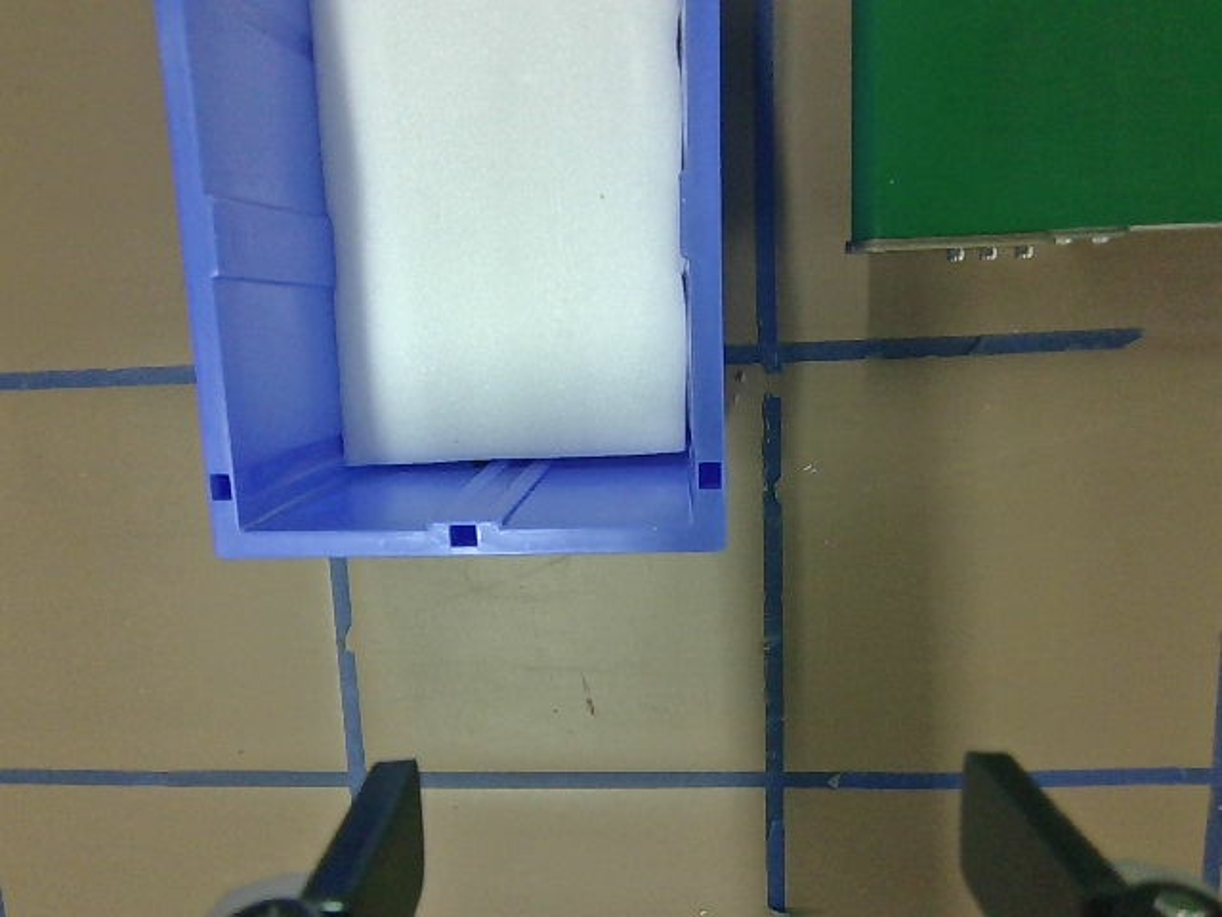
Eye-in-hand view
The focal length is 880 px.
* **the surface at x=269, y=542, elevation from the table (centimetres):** 13.5
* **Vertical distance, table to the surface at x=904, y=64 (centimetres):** 6.6
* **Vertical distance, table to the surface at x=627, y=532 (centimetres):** 13.3
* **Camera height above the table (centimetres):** 46.0
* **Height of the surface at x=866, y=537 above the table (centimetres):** 0.0
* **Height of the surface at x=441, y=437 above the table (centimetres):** 3.6
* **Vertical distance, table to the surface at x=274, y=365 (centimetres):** 9.6
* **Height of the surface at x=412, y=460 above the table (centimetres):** 3.7
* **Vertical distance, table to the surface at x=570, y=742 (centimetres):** 0.0
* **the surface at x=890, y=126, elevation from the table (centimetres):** 6.6
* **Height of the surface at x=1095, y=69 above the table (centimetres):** 6.6
